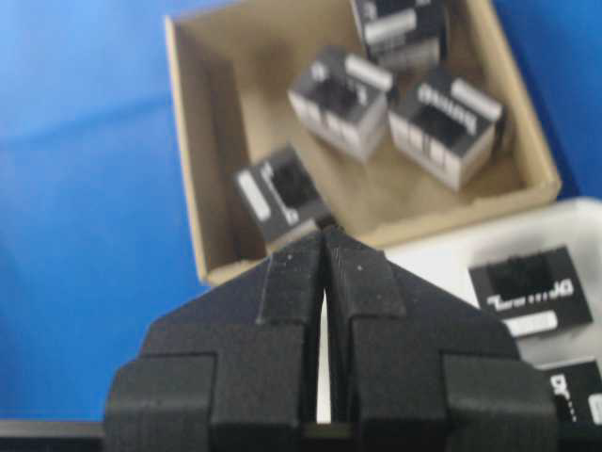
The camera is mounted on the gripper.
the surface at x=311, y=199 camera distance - 40 centimeters
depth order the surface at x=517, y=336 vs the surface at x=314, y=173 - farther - the surface at x=314, y=173
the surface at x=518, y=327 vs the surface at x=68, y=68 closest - the surface at x=518, y=327
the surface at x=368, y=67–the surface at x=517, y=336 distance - 20 centimeters
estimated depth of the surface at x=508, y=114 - 41 centimeters
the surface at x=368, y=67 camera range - 42 centimeters
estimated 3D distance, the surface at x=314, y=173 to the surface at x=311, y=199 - 7 centimeters
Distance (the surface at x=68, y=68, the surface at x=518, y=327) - 43 centimeters
